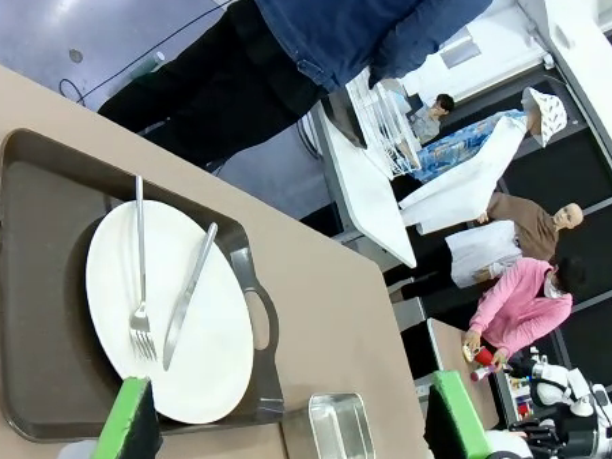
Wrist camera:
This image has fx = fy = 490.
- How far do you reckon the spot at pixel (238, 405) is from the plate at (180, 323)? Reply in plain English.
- Just about 132 mm.
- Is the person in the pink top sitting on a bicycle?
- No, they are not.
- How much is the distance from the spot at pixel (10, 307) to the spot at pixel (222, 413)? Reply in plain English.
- Straight line: 255 mm.
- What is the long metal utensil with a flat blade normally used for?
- It is normally used for cutting or spreading food.
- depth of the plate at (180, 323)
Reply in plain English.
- It's about 520 mm away.
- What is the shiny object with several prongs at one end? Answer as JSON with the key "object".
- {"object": "fork"}
